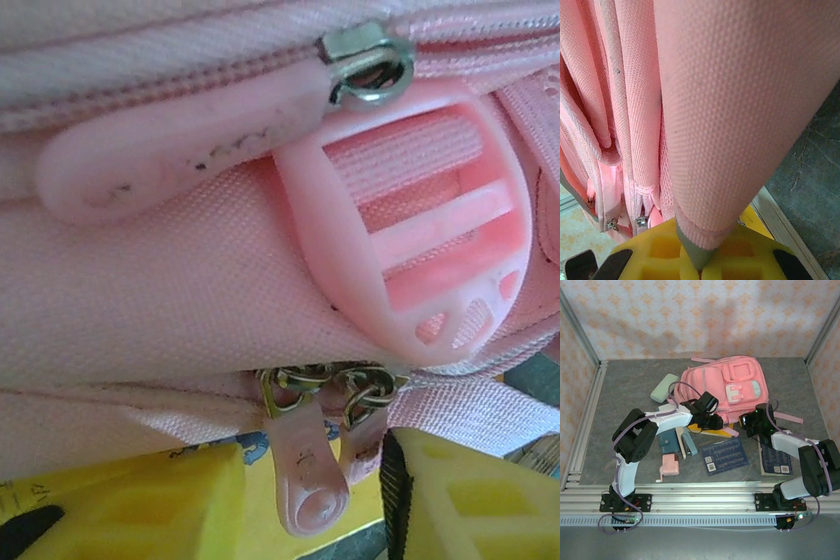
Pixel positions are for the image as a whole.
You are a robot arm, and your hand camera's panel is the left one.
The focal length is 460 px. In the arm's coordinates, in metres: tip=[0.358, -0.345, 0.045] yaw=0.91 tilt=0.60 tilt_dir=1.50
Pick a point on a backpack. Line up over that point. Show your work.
Backpack: at (117, 317)
Going straight down, the gripper lands at: (313, 453)
Offset right in the picture: about -0.038 m
Offset up in the picture: about 0.035 m
Picture right, in the arm's axes = (cos(yaw), sin(yaw)) = (cos(0.91), sin(0.91)) = (0.614, 0.790)
Picture up, in the arm's axes = (-sin(yaw), cos(yaw)) = (-0.790, 0.614)
Move = offset right * picture right + offset up * picture up = -0.038 * (0.614, 0.790) + 0.035 * (-0.790, 0.614) = (-0.051, -0.009) m
Target = tip + move = (0.358, -0.345) + (-0.051, -0.009) = (0.307, -0.354) m
Length of the move = sqrt((-0.051)^2 + (-0.009)^2) = 0.052 m
Already lined up (within 0.02 m)? 0.052 >= 0.02, so no
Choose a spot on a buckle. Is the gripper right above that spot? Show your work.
Buckle: at (420, 224)
Going straight down, the gripper lands at: (313, 453)
Offset right in the picture: about 0.002 m
Offset up in the picture: about 0.046 m
Picture right, in the arm's axes = (cos(yaw), sin(yaw)) = (cos(0.91), sin(0.91)) = (0.614, 0.790)
Picture up, in the arm's axes = (-sin(yaw), cos(yaw)) = (-0.790, 0.614)
Move = offset right * picture right + offset up * picture up = 0.002 * (0.614, 0.790) + 0.046 * (-0.790, 0.614) = (-0.035, 0.030) m
Target = tip + move = (0.358, -0.345) + (-0.035, 0.030) = (0.323, -0.315) m
Length of the move = sqrt((-0.035)^2 + 0.030^2) = 0.046 m
Lined up (within 0.02 m)? 0.046 >= 0.02, so no
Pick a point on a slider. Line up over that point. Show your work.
Slider: at (367, 59)
Going straight down, the gripper lands at: (313, 453)
Offset right in the picture: about -0.008 m (as if seen from straight overhead; perspective puts the point's pixel right of the landing spot)
Offset up in the picture: about 0.066 m
Picture right, in the arm's axes = (cos(yaw), sin(yaw)) = (cos(0.91), sin(0.91)) = (0.614, 0.790)
Picture up, in the arm's axes = (-sin(yaw), cos(yaw)) = (-0.790, 0.614)
Move = offset right * picture right + offset up * picture up = -0.008 * (0.614, 0.790) + 0.066 * (-0.790, 0.614) = (-0.057, 0.034) m
Target = tip + move = (0.358, -0.345) + (-0.057, 0.034) = (0.301, -0.311) m
Length of the move = sqrt((-0.057)^2 + 0.034^2) = 0.066 m
Already lined up (within 0.02 m)? 0.066 >= 0.02, so no
